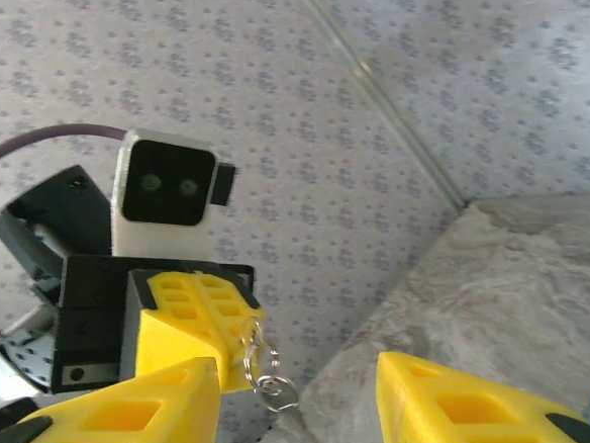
the spot at (x=357, y=364) depth estimate (cm) = 70.7
distance between the spot at (x=409, y=54) and the spot at (x=214, y=341) (cm) = 74.7
distance from camera to the spot at (x=409, y=54) (cm) = 74.5
the spot at (x=45, y=145) depth value (cm) = 69.0
the spot at (x=453, y=119) vs the spot at (x=428, y=338) depth delta (cm) = 14.8
the spot at (x=214, y=341) depth (cm) = 13.8
dist the spot at (x=45, y=145) to the spot at (x=357, y=364) (cm) = 67.7
